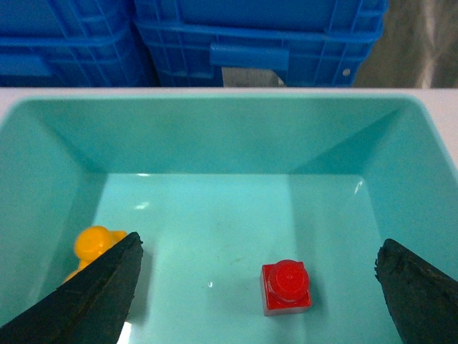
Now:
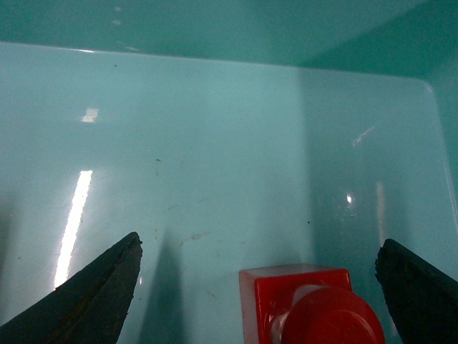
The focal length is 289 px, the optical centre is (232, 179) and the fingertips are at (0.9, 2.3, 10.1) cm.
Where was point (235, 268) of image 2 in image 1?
[258, 275]
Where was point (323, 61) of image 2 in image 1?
[301, 170]
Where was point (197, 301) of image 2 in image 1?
[239, 291]
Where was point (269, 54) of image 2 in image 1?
[270, 170]
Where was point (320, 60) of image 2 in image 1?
[299, 170]
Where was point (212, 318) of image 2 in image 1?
[246, 300]
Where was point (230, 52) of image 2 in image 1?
[244, 169]
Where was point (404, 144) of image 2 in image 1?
[349, 209]
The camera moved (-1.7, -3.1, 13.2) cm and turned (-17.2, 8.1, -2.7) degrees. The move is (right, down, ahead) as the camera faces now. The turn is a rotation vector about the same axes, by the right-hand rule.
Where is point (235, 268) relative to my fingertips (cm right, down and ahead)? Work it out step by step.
In image 1: (258, 275)
Lens distortion: small
With the camera's turn undone = (258, 275) rotated by (17.2, -8.1, 2.7) degrees = (214, 185)
Shift in y = 185 - 268 = -83 px
Pixels from centre = 185 - 179 = 6 px
Depth = (focal length × move down - pixels from centre × move ahead) / shift = (289 × (-3.1) - 6 × 13.2) / (-83) = (-895.9 - 79.2) / (-83) = -975.1 / (-83) = 11.7 cm
Right of the camera = (x - centre x) × depth / focal length = (235 - 232) × 11.7 / 289 = 0.1 cm
Down from the camera = (y - centre y) × depth / focal length = (268 - 179) × 11.7 / 289 = 3.6 cm
From the fingertips = (right, down, depth) - fingertips = (0.1, 3.6, 11.7) - (0.9, 2.3, 10.1) = (-0.8, 1.3, 1.6) cm
Between the fingers? no
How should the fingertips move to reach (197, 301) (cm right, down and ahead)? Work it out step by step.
In image 1: (239, 291)
Lens distortion: small
With the camera's turn undone = (239, 291) rotated by (17.2, -8.1, 2.7) degrees = (196, 199)
Shift in y = 199 - 301 = -102 px
Pixels from centre = 199 - 179 = 20 px
Depth = (focal length × move down - pixels from centre × move ahead) / shift = (289 × (-3.1) - 20 × 13.2) / (-102) = (-895.9 - 264) / (-102) = -1159.9 / (-102) = 11.4 cm
Right of the camera = (x - centre x) × depth / focal length = (197 - 232) × 11.4 / 289 = -1.4 cm
Down from the camera = (y - centre y) × depth / focal length = (301 - 179) × 11.4 / 289 = 4.8 cm
From the fingertips = (right, down, depth) - fingertips = (-1.4, 4.8, 11.4) - (0.9, 2.3, 10.1) = (-2.3, 2.5, 1.3) cm
Between the fingers? no
